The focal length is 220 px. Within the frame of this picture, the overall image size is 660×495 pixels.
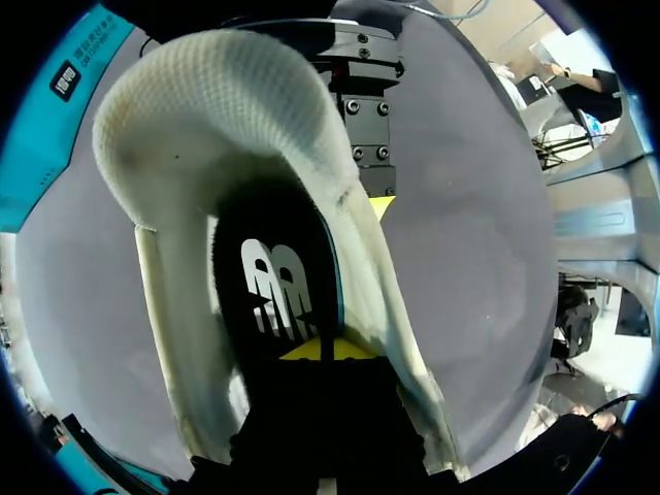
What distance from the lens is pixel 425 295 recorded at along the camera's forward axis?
0.151 m

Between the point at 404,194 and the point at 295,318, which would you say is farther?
the point at 404,194

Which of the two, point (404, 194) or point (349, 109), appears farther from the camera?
point (404, 194)

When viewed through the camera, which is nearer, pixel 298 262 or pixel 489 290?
pixel 298 262

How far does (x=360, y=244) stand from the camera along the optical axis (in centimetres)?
7.5

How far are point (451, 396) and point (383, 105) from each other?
0.243 m

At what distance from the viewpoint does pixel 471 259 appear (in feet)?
0.526

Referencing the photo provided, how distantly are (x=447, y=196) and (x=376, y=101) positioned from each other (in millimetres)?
115

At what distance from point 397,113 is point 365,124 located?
0.108 meters

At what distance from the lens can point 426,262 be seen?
152mm

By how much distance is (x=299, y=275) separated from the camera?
0.372 ft

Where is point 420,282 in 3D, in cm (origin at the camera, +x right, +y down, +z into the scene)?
(6.8, 2.2, 15.0)

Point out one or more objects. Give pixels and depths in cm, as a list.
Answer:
- black insole (273, 259): 11.4 cm

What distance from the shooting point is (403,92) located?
154 millimetres

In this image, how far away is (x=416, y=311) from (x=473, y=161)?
0.509 feet

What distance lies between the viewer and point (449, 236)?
0.156 meters

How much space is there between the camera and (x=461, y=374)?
15.9 centimetres

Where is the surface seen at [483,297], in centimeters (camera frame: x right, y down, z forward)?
(14.4, 4.2, 16.3)
